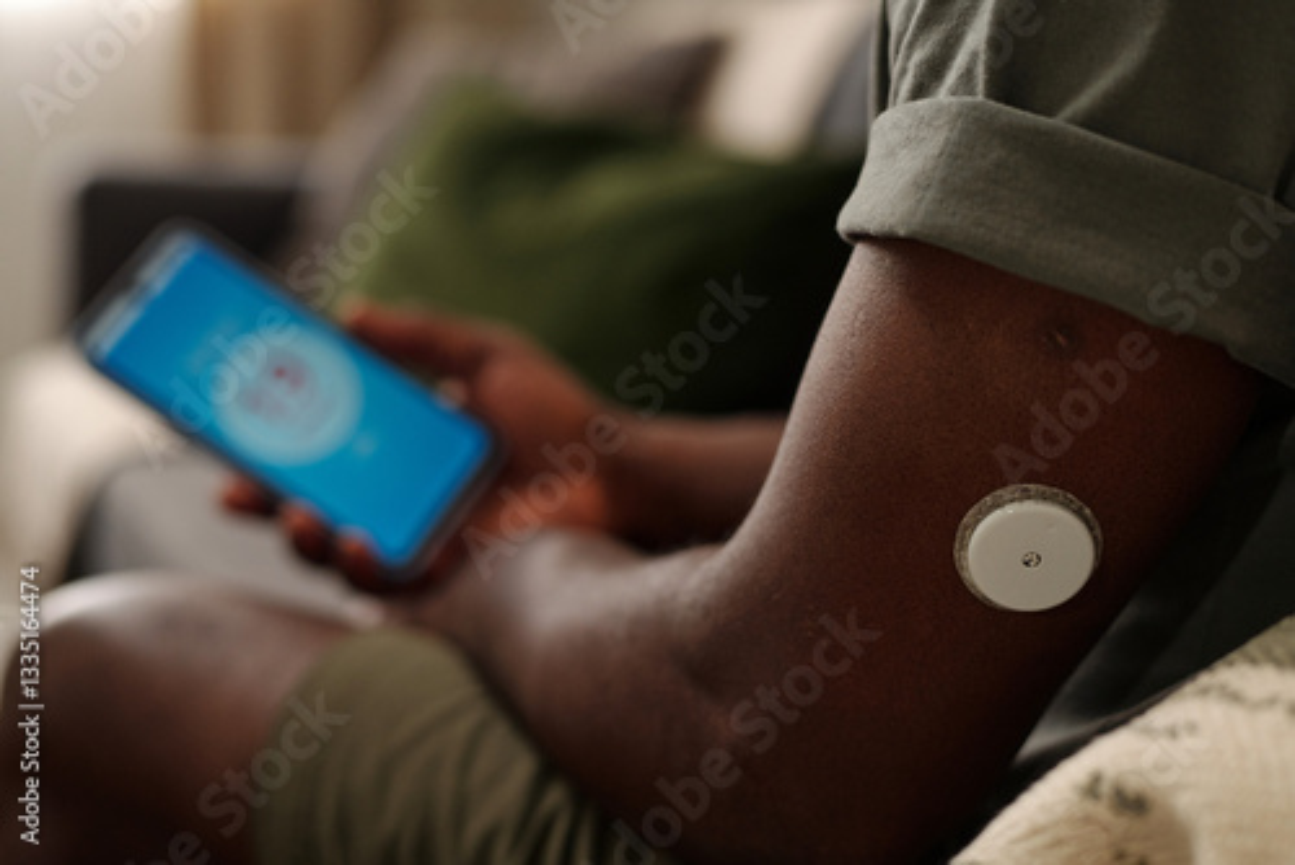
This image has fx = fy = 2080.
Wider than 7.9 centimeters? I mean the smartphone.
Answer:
no
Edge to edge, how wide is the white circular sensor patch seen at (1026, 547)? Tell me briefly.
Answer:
About 3.4 centimeters.
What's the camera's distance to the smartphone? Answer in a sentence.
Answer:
The smartphone sits about 73.9 centimeters away.
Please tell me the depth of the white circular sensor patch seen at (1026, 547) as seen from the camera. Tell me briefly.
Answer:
Roughly 48.2 centimeters from the viewpoint.
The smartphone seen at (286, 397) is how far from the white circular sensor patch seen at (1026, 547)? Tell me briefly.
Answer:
About 33.8 centimeters apart.
